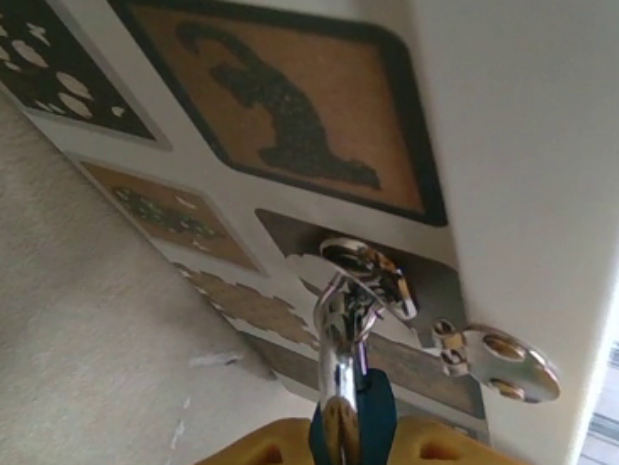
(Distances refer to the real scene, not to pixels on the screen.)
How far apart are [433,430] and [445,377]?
1.7 cm

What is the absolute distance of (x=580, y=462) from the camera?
65.3 cm

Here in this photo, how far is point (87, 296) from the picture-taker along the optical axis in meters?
0.12

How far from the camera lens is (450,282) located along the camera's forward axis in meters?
0.07

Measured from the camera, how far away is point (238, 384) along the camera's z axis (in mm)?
183

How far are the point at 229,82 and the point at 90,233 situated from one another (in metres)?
0.07

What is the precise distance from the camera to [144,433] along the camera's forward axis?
15.2 centimetres

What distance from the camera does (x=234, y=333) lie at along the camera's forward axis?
0.17 metres

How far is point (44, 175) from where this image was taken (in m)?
0.11

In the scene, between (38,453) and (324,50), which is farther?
(38,453)

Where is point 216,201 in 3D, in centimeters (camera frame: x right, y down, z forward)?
(-1.2, -0.4, 8.9)

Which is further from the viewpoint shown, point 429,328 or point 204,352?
point 204,352

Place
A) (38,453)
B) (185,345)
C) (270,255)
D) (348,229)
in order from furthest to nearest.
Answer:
(185,345) > (38,453) > (270,255) > (348,229)

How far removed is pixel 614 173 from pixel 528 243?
0.01m

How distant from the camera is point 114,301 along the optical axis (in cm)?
13.0

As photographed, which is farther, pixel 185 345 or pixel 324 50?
pixel 185 345

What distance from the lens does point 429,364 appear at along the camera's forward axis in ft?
0.32

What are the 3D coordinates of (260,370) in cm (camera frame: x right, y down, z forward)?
(-1.4, 3.9, 19.2)

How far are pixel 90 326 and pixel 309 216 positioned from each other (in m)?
0.07

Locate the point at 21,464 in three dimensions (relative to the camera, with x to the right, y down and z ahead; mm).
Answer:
(-51, 41, 121)

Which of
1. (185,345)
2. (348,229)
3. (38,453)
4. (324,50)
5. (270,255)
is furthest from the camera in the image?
(185,345)

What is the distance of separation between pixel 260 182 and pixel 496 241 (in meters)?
0.03

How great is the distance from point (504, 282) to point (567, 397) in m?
0.03
